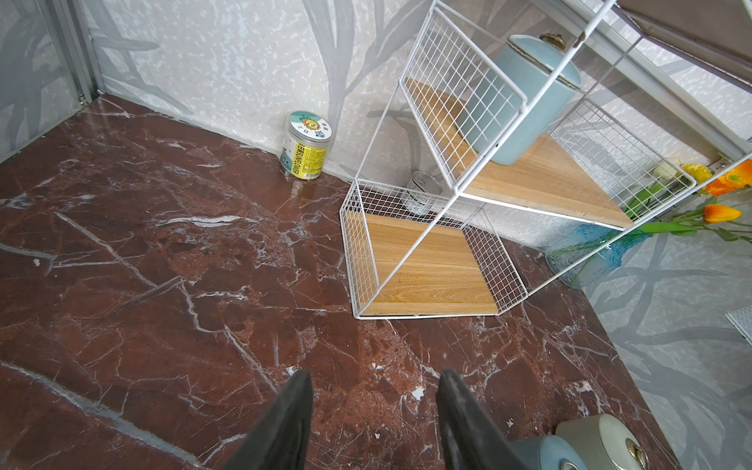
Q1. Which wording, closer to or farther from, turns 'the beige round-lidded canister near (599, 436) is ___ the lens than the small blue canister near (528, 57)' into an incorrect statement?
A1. closer to

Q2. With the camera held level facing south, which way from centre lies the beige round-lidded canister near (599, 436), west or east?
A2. west

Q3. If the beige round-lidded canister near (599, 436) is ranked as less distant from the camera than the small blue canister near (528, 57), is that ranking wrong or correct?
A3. wrong

